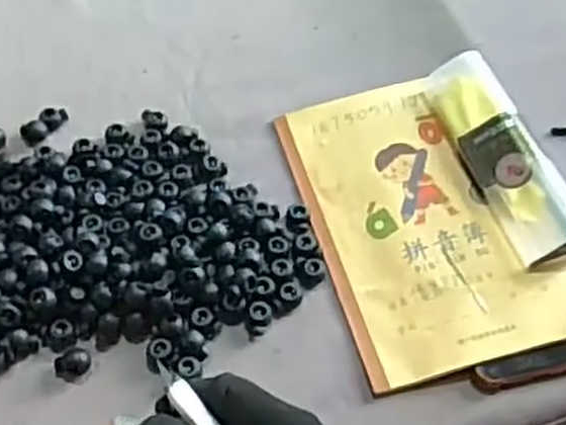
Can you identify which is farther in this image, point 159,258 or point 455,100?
point 455,100

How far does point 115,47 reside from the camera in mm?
597

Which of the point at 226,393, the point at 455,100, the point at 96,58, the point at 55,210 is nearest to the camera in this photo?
the point at 226,393

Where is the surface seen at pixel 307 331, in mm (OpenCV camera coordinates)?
(15, 70, 466)

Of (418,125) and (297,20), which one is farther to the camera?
(297,20)

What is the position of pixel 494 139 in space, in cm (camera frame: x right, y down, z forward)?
(13.6, -4.7, 51.1)

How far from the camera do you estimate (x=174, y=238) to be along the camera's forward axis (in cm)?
47.6

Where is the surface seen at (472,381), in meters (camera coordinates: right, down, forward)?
(0.107, 0.095, 0.447)

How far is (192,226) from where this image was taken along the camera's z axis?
484 mm

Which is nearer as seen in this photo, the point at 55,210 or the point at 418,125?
the point at 55,210

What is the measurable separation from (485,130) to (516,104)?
0.049 metres

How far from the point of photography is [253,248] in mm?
480

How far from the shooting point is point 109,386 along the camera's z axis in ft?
1.443

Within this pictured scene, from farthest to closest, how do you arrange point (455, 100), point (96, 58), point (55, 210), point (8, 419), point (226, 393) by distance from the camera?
point (96, 58) → point (455, 100) → point (55, 210) → point (8, 419) → point (226, 393)

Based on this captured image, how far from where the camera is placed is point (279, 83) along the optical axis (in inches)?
22.58

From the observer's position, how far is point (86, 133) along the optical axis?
53.5cm

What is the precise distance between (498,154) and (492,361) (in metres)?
0.136

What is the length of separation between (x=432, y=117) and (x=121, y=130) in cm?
21.2

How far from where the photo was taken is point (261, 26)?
60.6cm

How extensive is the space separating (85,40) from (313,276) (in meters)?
0.270

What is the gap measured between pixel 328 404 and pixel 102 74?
0.975 feet

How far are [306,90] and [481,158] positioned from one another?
5.31 inches

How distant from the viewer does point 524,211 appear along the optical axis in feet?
1.620
